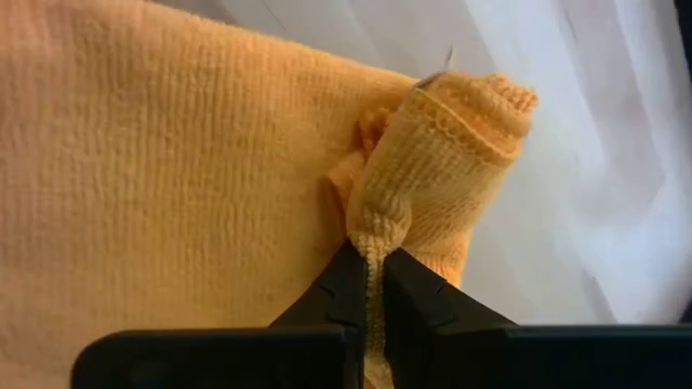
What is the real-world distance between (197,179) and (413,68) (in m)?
0.085

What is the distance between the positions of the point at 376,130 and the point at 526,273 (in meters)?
0.121

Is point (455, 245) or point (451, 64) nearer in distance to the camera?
point (455, 245)

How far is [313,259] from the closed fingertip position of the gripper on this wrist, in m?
0.023

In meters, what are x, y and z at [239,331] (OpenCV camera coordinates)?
(-0.010, 0.014, 0.035)

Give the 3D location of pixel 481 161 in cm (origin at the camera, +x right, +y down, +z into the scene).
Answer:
(3.7, -0.9, 9.4)

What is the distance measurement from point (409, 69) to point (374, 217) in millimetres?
65

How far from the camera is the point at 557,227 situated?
7.14 inches

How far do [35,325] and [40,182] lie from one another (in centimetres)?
4.1

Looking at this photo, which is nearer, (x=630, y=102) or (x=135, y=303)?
(x=135, y=303)

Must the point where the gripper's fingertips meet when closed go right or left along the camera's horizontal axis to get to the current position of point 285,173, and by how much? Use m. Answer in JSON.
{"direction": "left", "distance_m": 0.029}

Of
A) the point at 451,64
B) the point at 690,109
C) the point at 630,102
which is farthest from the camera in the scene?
the point at 690,109

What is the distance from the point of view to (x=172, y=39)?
95 mm

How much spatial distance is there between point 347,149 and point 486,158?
0.044 meters

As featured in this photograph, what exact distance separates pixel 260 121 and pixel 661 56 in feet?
0.770

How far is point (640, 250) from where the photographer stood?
0.735 ft

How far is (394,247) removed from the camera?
3.66 inches

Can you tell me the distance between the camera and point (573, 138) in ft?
0.575

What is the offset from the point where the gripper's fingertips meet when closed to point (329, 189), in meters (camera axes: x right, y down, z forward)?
(-0.016, -0.020, 0.008)

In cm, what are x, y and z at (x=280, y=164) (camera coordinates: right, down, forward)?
(-2.0, -0.9, 11.2)

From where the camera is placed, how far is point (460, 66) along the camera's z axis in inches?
5.41

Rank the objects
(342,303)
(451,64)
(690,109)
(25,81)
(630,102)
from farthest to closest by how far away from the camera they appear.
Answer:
(690,109), (630,102), (451,64), (25,81), (342,303)

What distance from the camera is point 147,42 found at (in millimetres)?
93

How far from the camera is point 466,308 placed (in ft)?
0.212

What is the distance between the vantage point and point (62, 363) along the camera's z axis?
0.102m

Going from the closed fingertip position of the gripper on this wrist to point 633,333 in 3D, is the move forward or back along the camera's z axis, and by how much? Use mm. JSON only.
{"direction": "back", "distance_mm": 74}

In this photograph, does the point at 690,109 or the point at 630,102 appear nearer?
the point at 630,102
